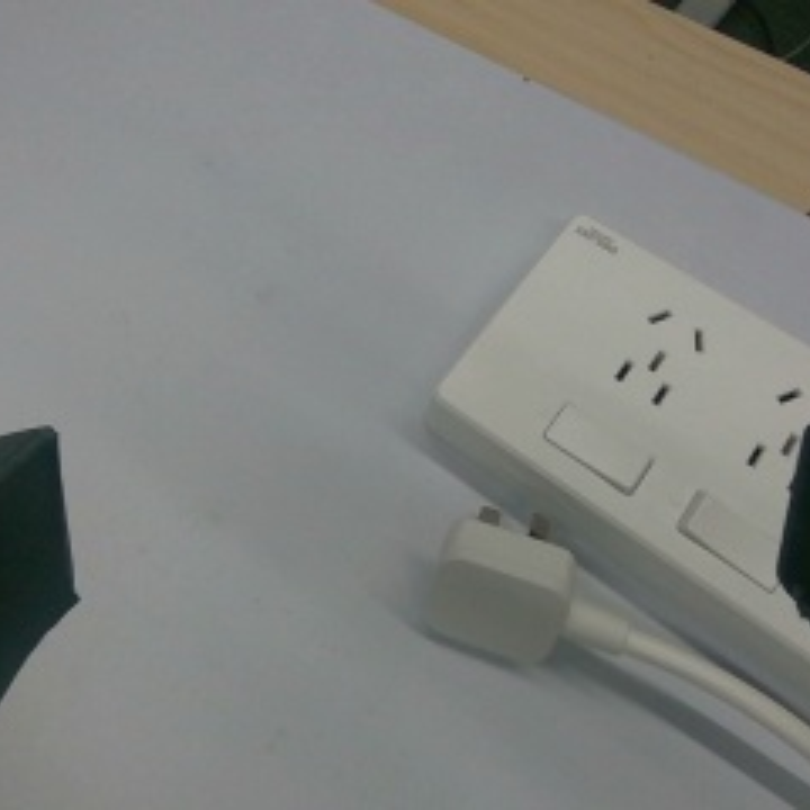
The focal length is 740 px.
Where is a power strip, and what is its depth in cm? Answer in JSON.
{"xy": [629, 399], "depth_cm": 21.9}
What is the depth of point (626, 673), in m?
0.213
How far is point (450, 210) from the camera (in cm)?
27.7
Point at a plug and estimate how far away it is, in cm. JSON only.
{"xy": [501, 599], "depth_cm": 19.3}
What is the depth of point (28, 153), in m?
0.289
